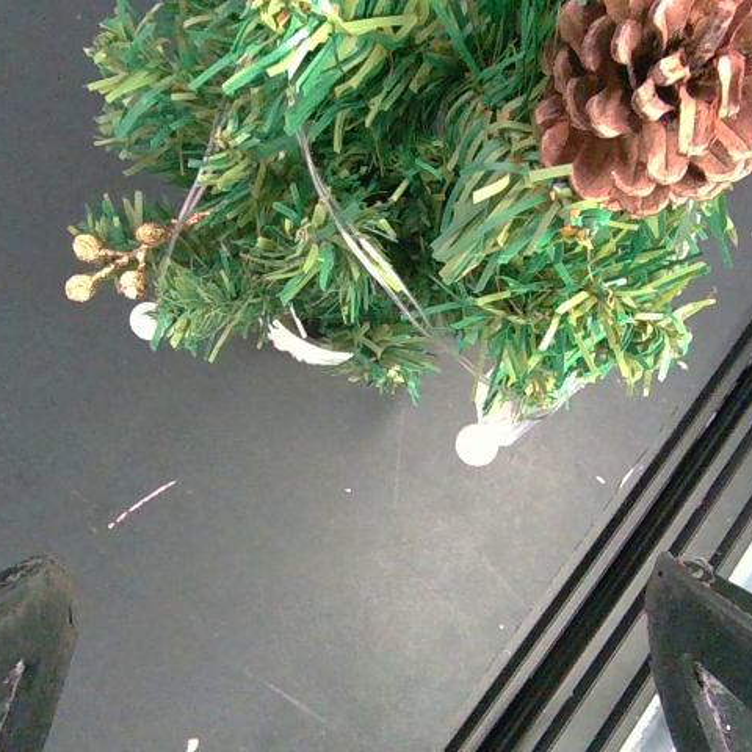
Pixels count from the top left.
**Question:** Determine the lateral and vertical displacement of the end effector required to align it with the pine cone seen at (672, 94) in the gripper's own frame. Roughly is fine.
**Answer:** Right 5 centimetres, up 7 centimetres

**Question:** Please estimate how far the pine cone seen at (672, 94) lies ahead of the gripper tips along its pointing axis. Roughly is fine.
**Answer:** Approximately 4 centimetres

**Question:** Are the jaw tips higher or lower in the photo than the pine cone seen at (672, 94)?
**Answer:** Lower

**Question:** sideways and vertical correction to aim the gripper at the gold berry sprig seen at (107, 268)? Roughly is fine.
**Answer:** Left 8 centimetres, up 2 centimetres

